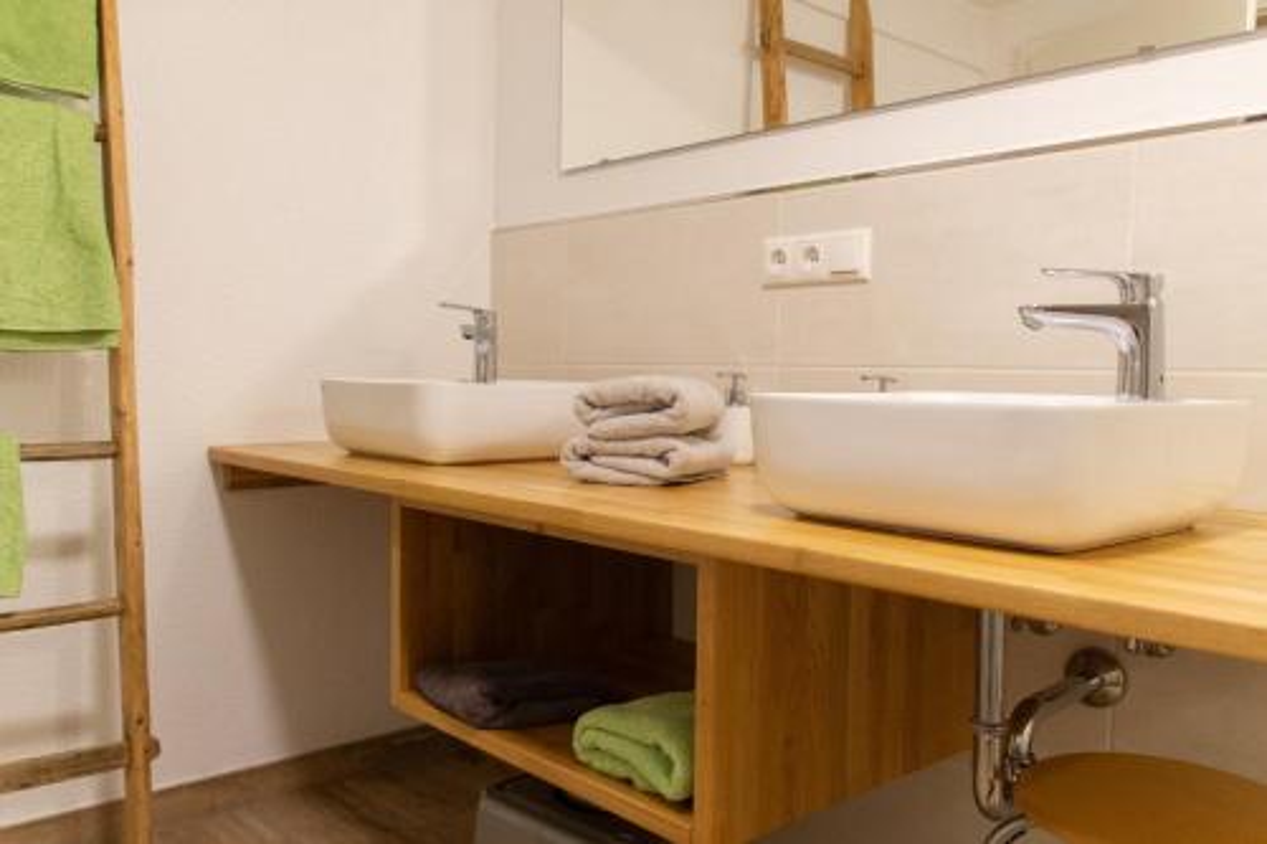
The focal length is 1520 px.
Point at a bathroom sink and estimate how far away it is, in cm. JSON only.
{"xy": [1002, 465], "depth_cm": 142.6}
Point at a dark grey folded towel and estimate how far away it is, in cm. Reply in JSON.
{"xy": [513, 693], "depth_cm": 196.9}
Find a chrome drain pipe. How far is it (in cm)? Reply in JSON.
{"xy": [992, 721], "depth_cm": 179.2}
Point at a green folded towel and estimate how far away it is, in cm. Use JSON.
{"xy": [642, 743], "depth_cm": 175.7}
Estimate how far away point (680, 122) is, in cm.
242.4
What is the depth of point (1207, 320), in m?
1.79
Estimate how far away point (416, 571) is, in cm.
208.5
